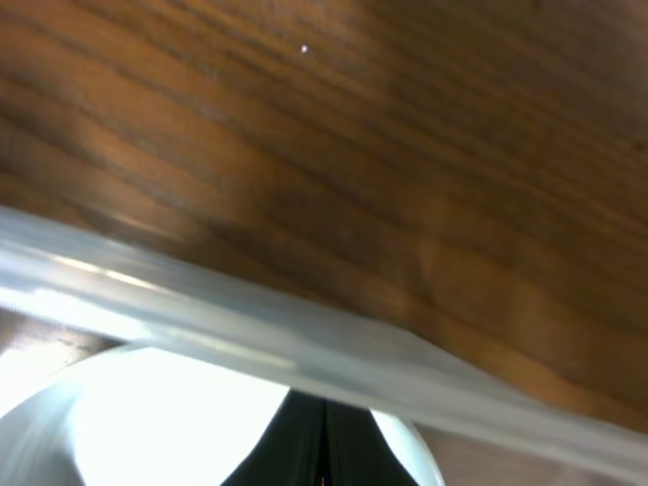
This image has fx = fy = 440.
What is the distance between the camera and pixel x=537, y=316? ~16.6cm
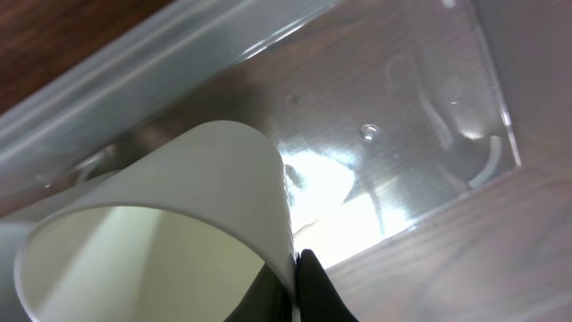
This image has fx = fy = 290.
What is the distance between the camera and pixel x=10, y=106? ~17.3cm
